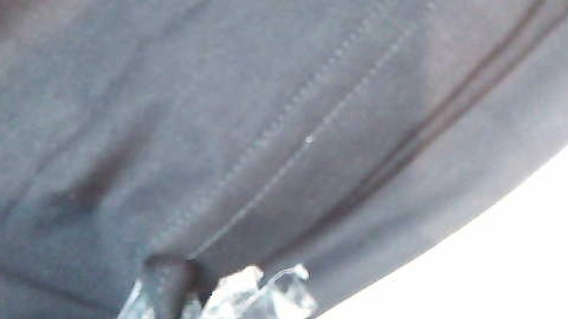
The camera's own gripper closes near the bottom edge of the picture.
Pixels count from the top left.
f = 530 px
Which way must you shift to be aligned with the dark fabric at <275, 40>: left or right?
right
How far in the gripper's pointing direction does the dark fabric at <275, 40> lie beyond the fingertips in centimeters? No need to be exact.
about 3 cm
